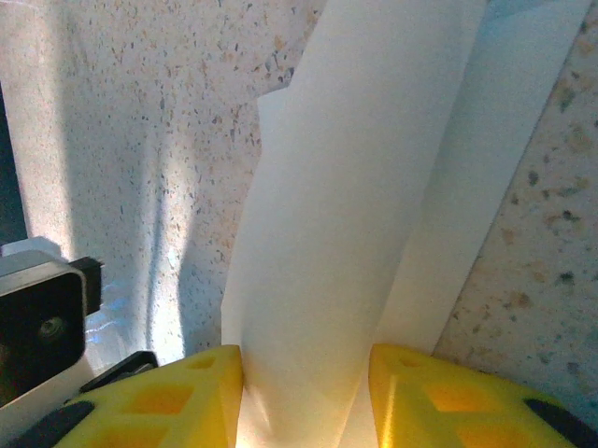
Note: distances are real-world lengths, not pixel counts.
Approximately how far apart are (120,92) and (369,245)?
169mm

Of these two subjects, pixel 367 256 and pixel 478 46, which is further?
pixel 367 256

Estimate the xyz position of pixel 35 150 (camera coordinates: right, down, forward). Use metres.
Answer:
(-0.279, -0.081, 0.380)

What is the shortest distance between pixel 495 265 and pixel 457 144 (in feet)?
0.082

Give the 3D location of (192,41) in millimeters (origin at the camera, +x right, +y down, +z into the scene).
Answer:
(-40, -69, 134)

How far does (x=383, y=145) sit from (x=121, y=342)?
0.255 meters

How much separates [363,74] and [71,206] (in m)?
0.307

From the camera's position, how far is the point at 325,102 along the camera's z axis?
8.8 centimetres

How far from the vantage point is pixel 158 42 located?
0.501 feet

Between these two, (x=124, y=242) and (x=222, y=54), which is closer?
(x=222, y=54)

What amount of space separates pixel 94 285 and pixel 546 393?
5.76 inches

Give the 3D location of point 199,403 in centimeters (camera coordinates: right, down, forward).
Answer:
(-1.8, 3.1, 6.4)

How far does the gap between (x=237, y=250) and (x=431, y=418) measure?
0.277 feet

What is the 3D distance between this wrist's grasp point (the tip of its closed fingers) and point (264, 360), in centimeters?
1.8

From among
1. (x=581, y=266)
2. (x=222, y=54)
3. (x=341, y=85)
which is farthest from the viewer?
(x=222, y=54)

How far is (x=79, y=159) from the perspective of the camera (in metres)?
0.264

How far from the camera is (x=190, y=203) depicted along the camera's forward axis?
0.154 metres

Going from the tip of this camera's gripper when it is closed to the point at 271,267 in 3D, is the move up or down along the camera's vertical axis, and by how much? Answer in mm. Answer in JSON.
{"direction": "up", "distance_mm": 23}

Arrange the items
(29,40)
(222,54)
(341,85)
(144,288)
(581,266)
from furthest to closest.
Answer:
(29,40), (144,288), (222,54), (341,85), (581,266)

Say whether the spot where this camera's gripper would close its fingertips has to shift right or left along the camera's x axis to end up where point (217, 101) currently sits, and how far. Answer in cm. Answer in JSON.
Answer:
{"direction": "left", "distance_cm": 3.1}

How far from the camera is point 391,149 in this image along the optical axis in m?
0.080

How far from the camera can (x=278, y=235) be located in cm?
10.6

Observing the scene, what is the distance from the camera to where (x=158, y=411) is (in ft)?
0.238

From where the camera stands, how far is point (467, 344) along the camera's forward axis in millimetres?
77

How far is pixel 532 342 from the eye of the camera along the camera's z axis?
6.8 cm

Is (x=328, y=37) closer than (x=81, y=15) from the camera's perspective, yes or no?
Yes

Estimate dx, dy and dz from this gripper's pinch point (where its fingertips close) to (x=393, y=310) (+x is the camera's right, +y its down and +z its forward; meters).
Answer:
(0.021, -0.015, -0.005)
